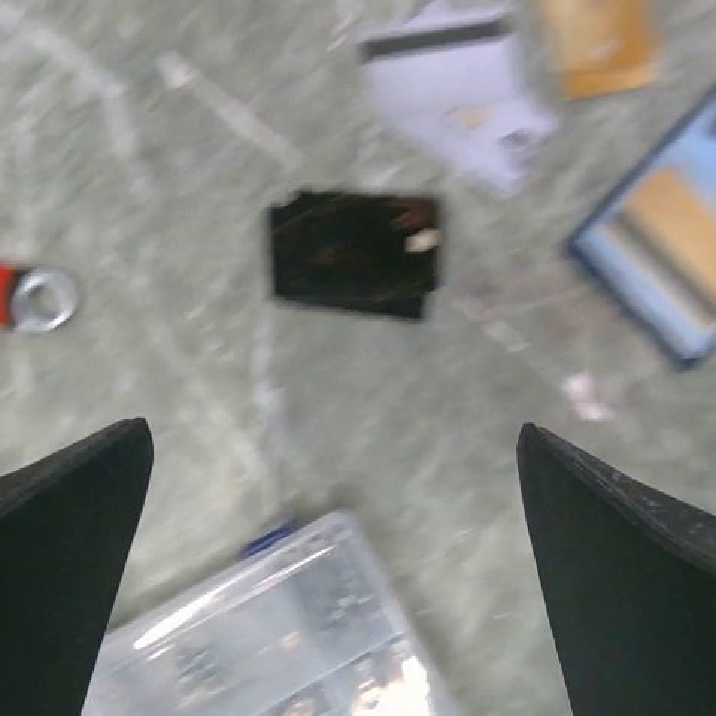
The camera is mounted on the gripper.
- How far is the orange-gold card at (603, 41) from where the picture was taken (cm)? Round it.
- 37 cm
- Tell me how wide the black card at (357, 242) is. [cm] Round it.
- 7 cm
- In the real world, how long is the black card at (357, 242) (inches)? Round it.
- 4 in
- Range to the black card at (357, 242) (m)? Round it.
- 0.36 m
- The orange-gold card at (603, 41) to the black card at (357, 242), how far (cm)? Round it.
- 19 cm
